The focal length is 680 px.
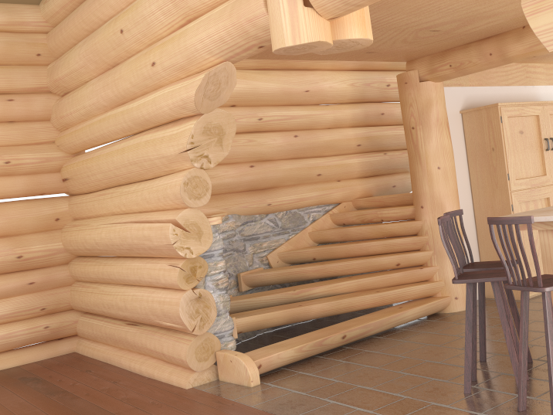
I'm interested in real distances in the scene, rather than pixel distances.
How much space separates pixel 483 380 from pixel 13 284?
18.8 feet

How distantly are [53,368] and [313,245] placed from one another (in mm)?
3386

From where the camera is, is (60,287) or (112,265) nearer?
(112,265)

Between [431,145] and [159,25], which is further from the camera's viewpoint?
[431,145]

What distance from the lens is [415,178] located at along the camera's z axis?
8.18m

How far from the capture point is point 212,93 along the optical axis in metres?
5.71

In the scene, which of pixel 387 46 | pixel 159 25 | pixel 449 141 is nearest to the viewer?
pixel 159 25

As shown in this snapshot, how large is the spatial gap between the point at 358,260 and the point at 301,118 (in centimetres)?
195

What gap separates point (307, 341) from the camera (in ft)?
21.8

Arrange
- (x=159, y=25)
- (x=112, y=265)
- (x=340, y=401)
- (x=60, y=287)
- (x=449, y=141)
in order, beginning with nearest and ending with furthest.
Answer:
(x=340, y=401), (x=159, y=25), (x=112, y=265), (x=449, y=141), (x=60, y=287)

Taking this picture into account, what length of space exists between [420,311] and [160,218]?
3.13m

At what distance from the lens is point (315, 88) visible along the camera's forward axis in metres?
8.72

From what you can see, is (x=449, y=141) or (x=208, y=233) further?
(x=449, y=141)

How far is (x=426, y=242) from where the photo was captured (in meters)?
8.14

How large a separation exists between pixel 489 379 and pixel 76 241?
5048 mm

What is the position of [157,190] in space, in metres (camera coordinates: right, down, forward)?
(-1.14, -0.16, 6.64)

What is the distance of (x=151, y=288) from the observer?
6957 mm

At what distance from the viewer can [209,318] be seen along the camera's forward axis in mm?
6382

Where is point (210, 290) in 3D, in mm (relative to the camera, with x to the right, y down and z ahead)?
(-623, 782, 6565)

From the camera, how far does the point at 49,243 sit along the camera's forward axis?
8.65m

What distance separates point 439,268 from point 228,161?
2800 mm

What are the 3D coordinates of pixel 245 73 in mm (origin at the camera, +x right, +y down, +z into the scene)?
(-366, -1619, 8240)

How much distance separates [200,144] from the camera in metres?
6.10
